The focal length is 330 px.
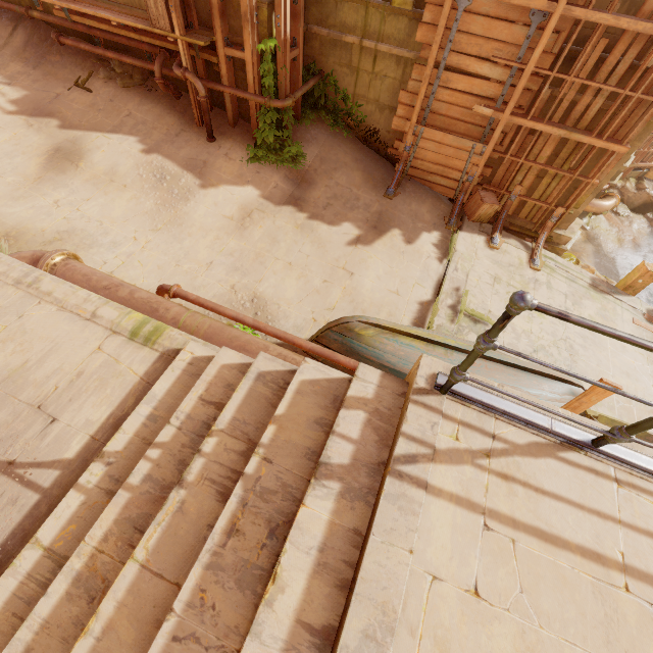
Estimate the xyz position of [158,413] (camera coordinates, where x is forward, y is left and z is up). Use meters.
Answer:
(3.25, 1.67, -0.87)

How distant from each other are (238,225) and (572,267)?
9239 millimetres

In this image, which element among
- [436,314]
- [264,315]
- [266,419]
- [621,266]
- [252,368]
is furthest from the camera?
[621,266]

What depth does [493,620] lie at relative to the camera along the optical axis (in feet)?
5.52

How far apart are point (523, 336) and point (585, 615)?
6782 millimetres

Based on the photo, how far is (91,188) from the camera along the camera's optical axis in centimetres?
725

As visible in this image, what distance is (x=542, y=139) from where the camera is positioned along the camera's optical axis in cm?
789

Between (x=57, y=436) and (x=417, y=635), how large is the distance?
355 centimetres

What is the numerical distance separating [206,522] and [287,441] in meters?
0.81

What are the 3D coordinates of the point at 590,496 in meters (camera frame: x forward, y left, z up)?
(2.07, -1.67, -1.08)

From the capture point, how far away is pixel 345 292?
705 cm

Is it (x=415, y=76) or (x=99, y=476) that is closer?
(x=99, y=476)

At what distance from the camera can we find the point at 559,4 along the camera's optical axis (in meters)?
5.99

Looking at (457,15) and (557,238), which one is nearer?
(457,15)

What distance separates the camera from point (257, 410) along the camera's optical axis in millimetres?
2885

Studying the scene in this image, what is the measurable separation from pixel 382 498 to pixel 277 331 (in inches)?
137

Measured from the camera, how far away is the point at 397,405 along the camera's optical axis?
8.06ft

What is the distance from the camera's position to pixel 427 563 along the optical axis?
179cm

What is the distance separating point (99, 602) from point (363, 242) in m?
7.29

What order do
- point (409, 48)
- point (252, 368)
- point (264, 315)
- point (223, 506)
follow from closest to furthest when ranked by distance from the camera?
point (223, 506) → point (252, 368) → point (264, 315) → point (409, 48)

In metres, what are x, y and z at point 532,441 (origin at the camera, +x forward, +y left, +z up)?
(2.24, -1.41, -0.79)

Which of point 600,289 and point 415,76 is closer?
point 415,76

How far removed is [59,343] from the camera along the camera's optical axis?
380cm
